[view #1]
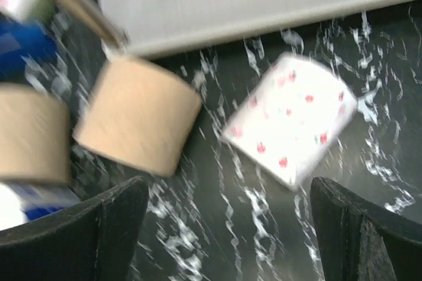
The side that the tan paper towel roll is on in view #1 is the left.
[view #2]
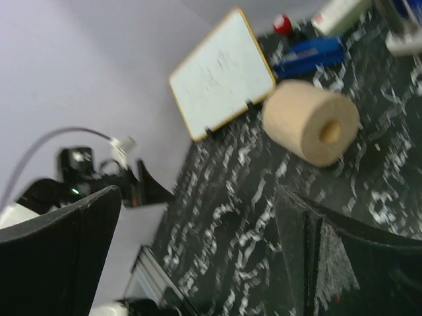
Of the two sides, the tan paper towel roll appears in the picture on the right.
